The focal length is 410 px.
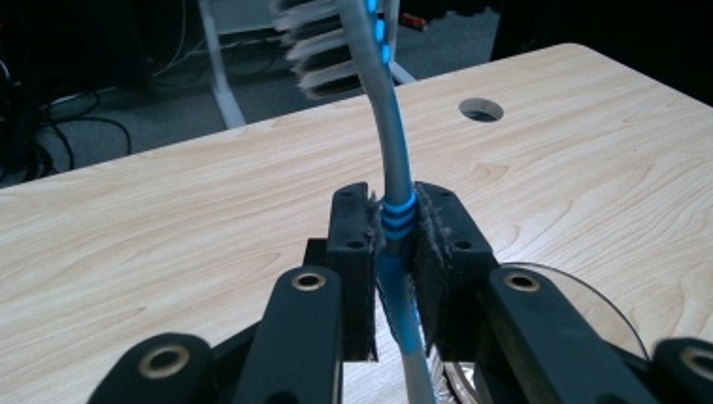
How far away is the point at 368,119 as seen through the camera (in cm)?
44.3

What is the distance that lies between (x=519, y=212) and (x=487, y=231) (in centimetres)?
4.0

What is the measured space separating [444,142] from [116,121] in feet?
5.044

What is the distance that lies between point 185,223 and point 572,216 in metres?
0.324

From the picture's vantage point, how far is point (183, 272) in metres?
0.297

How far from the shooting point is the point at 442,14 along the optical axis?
238.7cm

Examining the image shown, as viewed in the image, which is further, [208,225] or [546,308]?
[208,225]

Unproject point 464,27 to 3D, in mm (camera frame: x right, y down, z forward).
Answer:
(619, -999, 2326)

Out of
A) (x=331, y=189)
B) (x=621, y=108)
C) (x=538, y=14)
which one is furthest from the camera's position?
(x=538, y=14)

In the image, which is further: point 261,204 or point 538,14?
point 538,14

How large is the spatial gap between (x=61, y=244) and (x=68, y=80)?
1.742 m

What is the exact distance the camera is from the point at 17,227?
1.050ft

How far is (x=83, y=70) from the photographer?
157.5cm

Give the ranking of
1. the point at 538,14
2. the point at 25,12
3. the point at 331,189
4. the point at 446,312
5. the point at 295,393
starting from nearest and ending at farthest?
the point at 295,393, the point at 446,312, the point at 331,189, the point at 538,14, the point at 25,12

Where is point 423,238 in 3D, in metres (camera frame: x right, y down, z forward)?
(0.015, 0.008, 0.092)

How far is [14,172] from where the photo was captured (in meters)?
1.283

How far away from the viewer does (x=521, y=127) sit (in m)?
0.443

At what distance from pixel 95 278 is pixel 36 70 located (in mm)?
1680

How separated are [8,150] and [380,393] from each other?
4.896 feet

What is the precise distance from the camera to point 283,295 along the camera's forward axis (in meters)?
0.069

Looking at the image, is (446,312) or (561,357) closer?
(561,357)

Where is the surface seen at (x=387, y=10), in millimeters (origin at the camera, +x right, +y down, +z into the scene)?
(122, -760, 1609)

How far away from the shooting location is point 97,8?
134.1 cm
